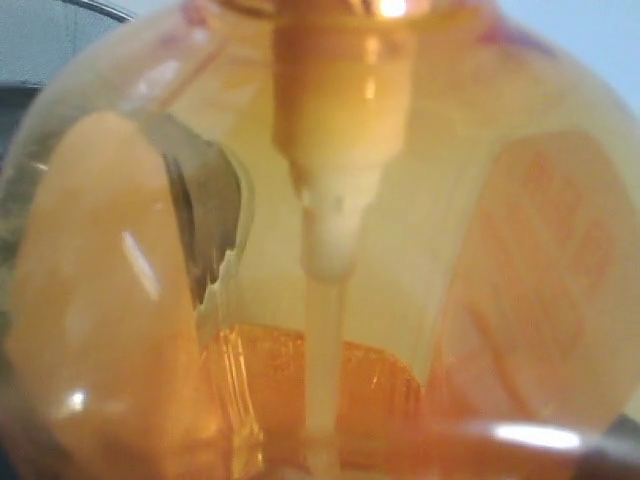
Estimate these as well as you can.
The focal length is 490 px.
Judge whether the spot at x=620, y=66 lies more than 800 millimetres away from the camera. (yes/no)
No
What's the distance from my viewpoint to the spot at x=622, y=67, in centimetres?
Roughly 38.2 centimetres from the viewpoint.
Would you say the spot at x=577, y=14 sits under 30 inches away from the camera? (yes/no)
Yes
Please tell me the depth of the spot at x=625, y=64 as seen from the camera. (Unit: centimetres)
The camera is 38.0 centimetres from the spot at x=625, y=64.
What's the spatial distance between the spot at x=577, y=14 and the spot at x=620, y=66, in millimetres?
Roughly 52 millimetres.
